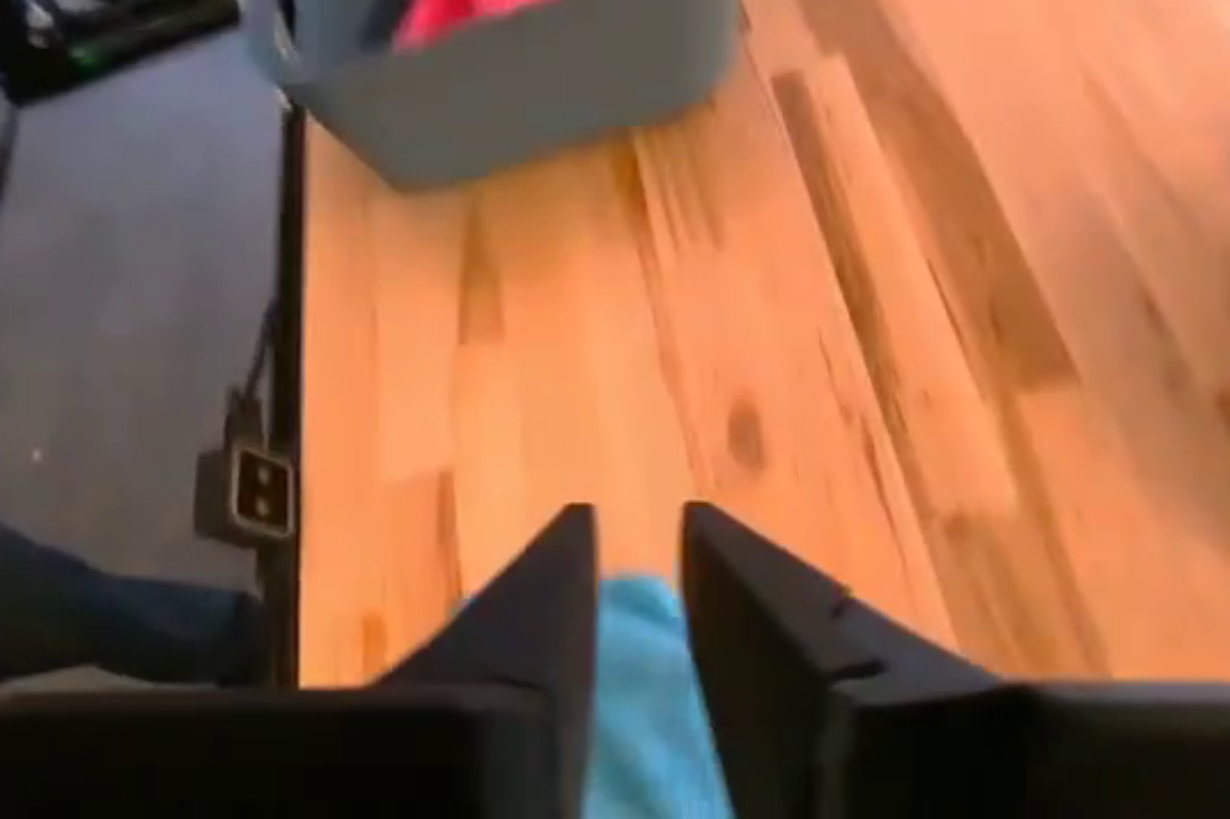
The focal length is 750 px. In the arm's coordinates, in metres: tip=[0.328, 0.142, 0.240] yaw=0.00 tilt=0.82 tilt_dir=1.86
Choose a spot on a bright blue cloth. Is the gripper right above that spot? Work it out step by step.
Bright blue cloth: at (657, 776)
Spot straight below the gripper: (769, 670)
Error right in the image ≈ -0.041 m
Error up in the image ≈ -0.041 m
Image right, in the arm's axes = (cos(yaw), sin(yaw)) = (cos(0.00), sin(0.00)) = (1.000, 0.000)
Image up, in the arm's axes = (-sin(yaw), cos(yaw)) = (0.000, 1.000)
Move = error right × image right + error up × image up = -0.041 × (1.000, 0.000) + (-0.041) × (0.000, 1.000) = (-0.041, -0.041) m
New position = tip + move = (0.328, 0.142) + (-0.041, -0.041) = (0.287, 0.101) m
Length of the move = √((-0.041)² + (-0.041)²) = 0.058 m
Lined up (within 0.02 m)? 0.058 ≥ 0.02, so no
